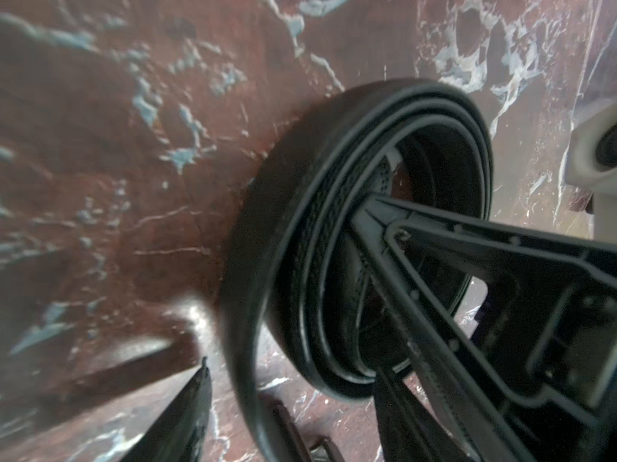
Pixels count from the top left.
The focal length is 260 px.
the point at (454, 195) to the point at (361, 224) depth separation (centimetres)	4.9
the point at (487, 146) to the point at (572, 303) depth separation (centimetres)	5.1
the point at (104, 402) camera range (centimetres)	8.4
point-to-point distance the point at (105, 305)–the point at (318, 25) (centimetres)	11.4
measured depth of the point at (318, 25) (centimetres)	9.3
the point at (105, 305) distance from viewpoint (centimetres)	7.7
